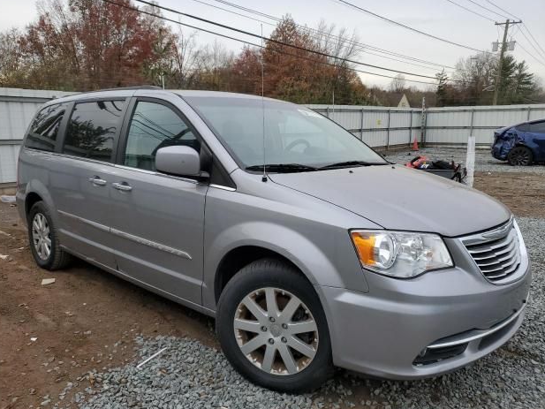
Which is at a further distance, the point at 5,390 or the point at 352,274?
the point at 5,390

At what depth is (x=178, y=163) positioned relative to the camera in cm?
264

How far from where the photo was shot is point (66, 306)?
12.0 ft

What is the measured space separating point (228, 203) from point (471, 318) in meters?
1.42

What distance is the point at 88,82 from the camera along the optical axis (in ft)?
66.3

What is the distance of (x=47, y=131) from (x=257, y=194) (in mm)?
3047

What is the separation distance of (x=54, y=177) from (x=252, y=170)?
242 centimetres

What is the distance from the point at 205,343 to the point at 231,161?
131cm

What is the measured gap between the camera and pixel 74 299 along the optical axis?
382 cm

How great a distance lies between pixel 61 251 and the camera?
4306 millimetres

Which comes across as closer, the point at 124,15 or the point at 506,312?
the point at 506,312

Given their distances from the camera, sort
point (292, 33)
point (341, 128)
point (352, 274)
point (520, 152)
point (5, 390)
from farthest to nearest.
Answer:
point (292, 33) > point (520, 152) > point (341, 128) > point (5, 390) > point (352, 274)

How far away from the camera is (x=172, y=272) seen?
297 centimetres

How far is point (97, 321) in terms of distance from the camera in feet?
11.1

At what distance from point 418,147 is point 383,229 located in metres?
21.8

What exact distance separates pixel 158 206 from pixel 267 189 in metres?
0.92

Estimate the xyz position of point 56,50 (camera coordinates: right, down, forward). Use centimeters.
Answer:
(-1181, -838, 2349)

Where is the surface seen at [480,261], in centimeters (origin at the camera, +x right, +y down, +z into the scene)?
(106, 29, 220)

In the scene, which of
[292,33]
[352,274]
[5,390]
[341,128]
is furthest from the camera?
[292,33]

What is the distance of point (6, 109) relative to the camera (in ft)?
28.6

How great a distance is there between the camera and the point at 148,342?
3.04 metres

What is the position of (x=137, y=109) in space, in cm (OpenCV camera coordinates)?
(-106, -74, 336)

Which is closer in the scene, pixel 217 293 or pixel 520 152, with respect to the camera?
pixel 217 293
